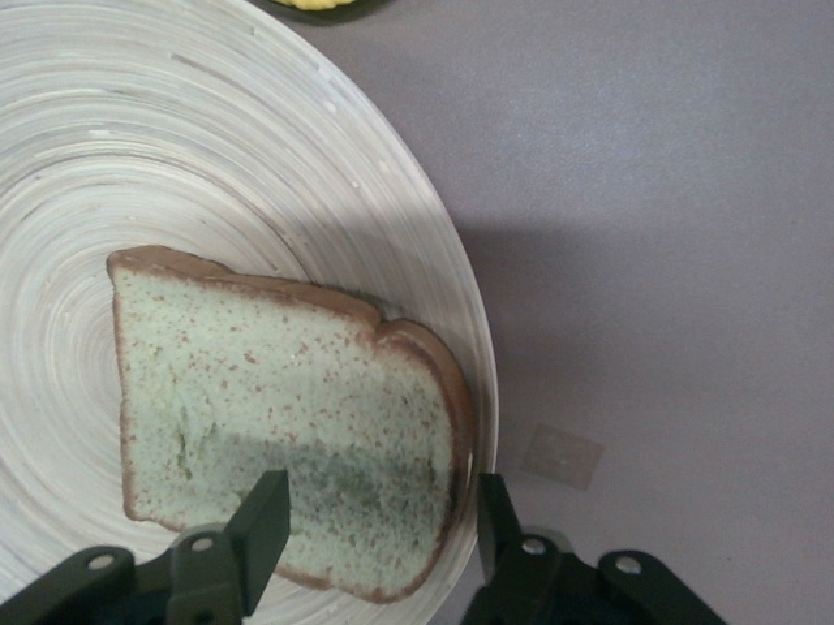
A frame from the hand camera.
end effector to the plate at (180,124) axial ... 1.0 inches
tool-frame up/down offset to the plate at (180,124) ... 4.9 inches up
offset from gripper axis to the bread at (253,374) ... 1.8 inches to the left / 1.5 inches up
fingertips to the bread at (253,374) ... 2.4 inches
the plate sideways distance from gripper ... 2.9 inches to the left
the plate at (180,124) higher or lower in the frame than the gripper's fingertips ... higher
